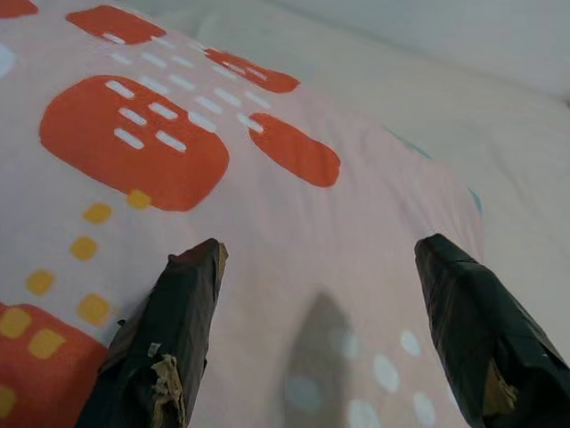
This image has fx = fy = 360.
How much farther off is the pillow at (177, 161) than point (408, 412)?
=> 0.9 inches
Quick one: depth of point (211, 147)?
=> 6.1 inches
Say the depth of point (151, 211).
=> 5.2 inches
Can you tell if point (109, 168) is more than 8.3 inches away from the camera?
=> no
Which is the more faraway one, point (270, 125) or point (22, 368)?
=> point (270, 125)
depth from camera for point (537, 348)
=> 2.5 inches
